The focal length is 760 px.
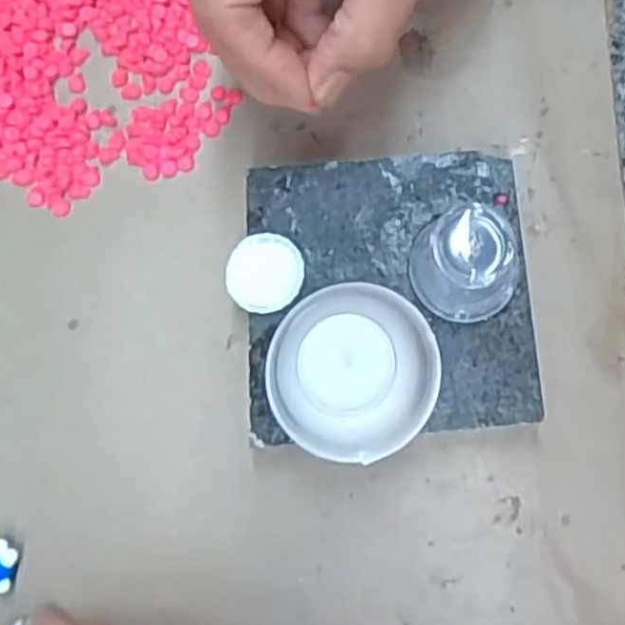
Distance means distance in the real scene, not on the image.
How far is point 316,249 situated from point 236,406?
63mm

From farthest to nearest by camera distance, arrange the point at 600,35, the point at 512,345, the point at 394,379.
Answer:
1. the point at 600,35
2. the point at 512,345
3. the point at 394,379

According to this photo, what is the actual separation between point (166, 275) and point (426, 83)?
4.94 inches

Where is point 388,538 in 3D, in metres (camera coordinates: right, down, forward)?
(0.027, 0.075, 0.276)

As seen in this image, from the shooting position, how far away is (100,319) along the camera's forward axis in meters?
0.296

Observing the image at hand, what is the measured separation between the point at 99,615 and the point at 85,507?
1.35 inches

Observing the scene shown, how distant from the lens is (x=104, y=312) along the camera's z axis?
296mm

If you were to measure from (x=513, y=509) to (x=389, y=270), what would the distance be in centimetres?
9.2

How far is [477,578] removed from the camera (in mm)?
270

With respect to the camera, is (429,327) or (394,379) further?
(429,327)

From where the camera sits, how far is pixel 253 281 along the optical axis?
0.889ft

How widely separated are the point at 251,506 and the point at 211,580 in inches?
1.01

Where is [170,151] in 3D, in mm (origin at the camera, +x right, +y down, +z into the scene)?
(-55, -64, 299)

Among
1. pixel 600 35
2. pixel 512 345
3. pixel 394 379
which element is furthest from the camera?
pixel 600 35

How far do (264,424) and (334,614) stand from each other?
0.067m

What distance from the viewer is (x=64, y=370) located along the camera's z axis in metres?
0.295

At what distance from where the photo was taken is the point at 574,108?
286 mm

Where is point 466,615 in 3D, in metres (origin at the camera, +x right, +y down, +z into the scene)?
(0.052, 0.099, 0.269)

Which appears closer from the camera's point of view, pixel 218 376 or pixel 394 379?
pixel 394 379

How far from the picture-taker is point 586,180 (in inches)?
11.12

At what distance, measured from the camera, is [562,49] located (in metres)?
0.289

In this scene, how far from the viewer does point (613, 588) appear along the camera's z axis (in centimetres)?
26.4

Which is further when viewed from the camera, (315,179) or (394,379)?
(315,179)
